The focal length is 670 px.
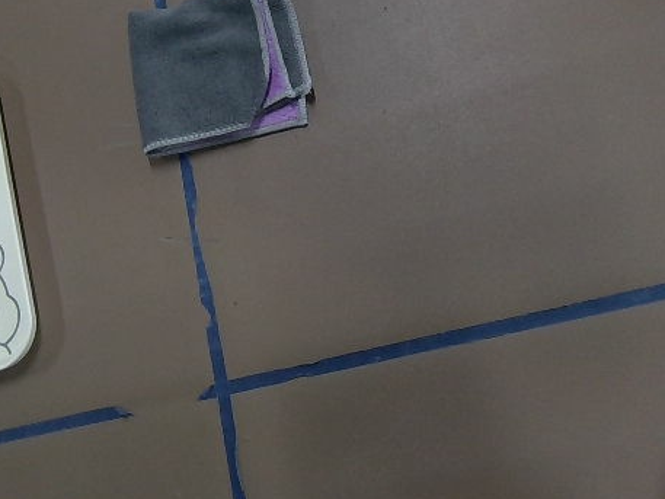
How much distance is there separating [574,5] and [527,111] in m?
0.080

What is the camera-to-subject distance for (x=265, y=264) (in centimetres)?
48.3

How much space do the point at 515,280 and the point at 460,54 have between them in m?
0.162

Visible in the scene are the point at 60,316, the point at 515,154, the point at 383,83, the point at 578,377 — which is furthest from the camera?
the point at 60,316

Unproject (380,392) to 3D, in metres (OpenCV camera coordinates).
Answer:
(0.032, 0.095, 0.450)

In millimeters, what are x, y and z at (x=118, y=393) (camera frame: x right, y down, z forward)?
(-158, 107, 494)

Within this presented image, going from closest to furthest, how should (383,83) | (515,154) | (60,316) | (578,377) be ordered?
(578,377) → (515,154) → (383,83) → (60,316)

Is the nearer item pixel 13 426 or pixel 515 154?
pixel 515 154

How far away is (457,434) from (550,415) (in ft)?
0.190

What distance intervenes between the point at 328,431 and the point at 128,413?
15.0 cm

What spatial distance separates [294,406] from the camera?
46.2cm

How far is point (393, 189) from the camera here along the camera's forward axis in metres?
0.470

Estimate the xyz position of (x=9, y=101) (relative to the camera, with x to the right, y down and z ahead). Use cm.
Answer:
(-27.5, -12.7, 55.8)

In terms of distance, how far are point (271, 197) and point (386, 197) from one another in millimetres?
85

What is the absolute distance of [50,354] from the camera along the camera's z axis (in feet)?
1.678

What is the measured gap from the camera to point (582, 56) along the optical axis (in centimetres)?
45.5

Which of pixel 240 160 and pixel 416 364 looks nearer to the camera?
pixel 416 364

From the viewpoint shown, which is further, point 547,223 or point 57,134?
point 57,134

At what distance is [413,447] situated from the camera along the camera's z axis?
44.0 cm

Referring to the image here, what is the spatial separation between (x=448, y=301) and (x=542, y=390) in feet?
0.257

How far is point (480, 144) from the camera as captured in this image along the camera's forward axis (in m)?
0.461

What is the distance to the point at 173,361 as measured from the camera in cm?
48.7

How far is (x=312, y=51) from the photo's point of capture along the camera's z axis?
1.641 feet
